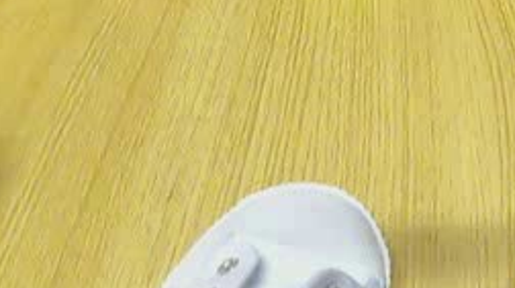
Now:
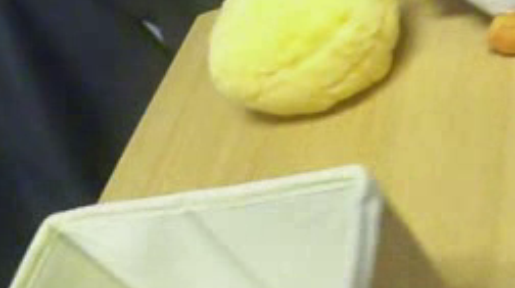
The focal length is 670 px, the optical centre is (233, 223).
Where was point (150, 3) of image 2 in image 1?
out of view
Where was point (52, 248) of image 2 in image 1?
out of view
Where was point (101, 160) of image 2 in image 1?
out of view
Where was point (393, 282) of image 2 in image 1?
out of view
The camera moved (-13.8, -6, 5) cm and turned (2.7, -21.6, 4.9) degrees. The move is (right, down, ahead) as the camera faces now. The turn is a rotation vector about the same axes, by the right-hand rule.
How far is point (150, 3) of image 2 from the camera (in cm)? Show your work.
Same point in image 1: out of view, so can't triangulate
Depth ≈ 101.2 cm
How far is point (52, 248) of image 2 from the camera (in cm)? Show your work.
Same point in image 1: out of view, so can't triangulate
Depth ≈ 32.5 cm
